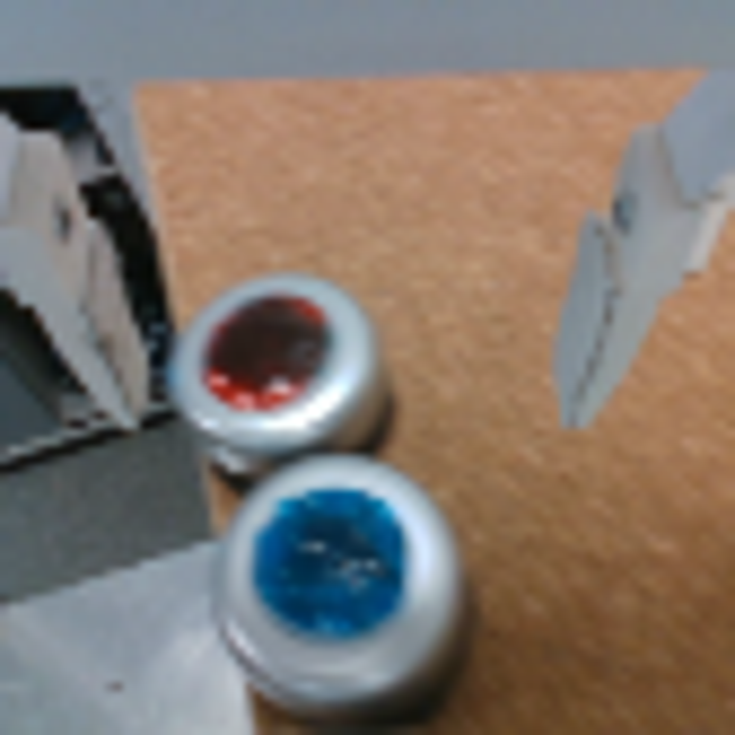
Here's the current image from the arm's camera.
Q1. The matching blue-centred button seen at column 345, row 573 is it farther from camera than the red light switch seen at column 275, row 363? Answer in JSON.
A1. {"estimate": false}

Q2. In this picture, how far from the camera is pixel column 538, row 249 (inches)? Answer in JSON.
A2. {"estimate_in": 13.3}

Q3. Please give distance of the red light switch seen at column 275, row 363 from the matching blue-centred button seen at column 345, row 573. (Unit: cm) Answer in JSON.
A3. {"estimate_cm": 7.2}

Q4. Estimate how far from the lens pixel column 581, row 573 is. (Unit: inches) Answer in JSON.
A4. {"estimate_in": 10.6}

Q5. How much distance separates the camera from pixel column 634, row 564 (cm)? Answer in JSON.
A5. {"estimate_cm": 26.8}

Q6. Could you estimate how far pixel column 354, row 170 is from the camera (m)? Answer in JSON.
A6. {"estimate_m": 0.378}

